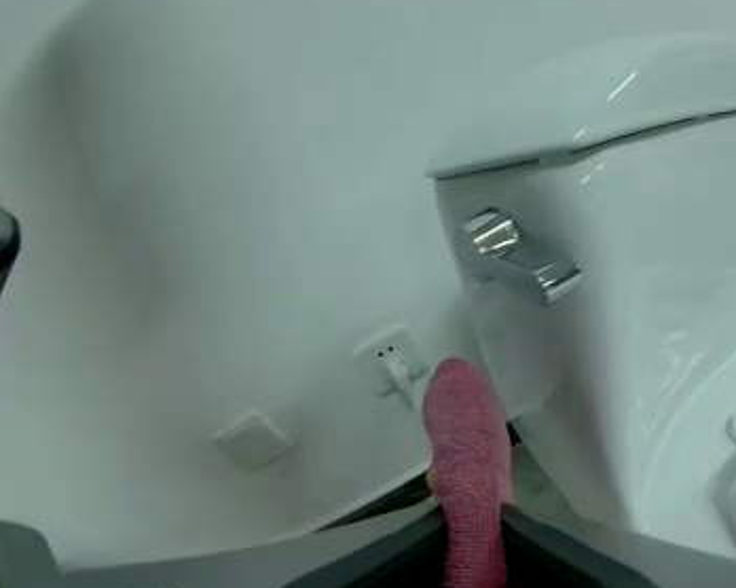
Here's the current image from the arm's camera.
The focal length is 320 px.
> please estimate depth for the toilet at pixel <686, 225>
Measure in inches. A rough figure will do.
~5 inches.
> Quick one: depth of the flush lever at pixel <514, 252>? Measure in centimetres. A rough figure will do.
~14 centimetres.
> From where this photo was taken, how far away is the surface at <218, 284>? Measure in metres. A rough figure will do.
~0.41 metres.
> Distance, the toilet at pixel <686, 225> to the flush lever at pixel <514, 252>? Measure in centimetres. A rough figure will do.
~10 centimetres.
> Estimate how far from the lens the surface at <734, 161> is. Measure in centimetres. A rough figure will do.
~11 centimetres.
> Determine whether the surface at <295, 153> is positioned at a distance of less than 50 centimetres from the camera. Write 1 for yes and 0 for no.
1
